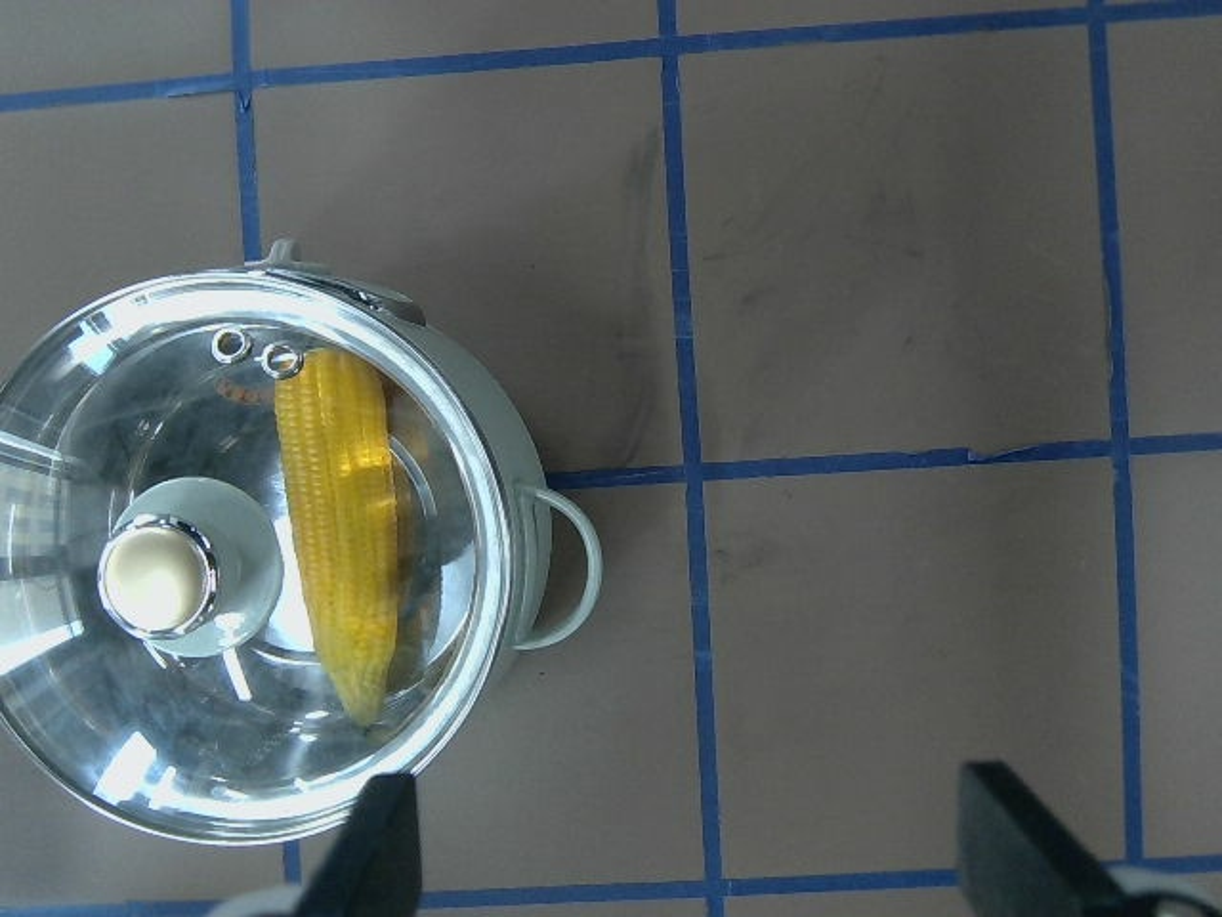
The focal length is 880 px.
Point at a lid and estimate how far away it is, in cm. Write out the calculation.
Position in the image: (191, 765)
Opposite edges: (255, 270), (255, 841)
Size in the image = 841 - 270 = 571 px
Actual size ~ 24.2 cm
Distance from the camera = focal length * actual size / size in the image = 880 * 24.2 / 571 = 37.3 cm
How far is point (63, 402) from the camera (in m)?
0.381
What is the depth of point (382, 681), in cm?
41.9
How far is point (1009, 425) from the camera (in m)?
0.485
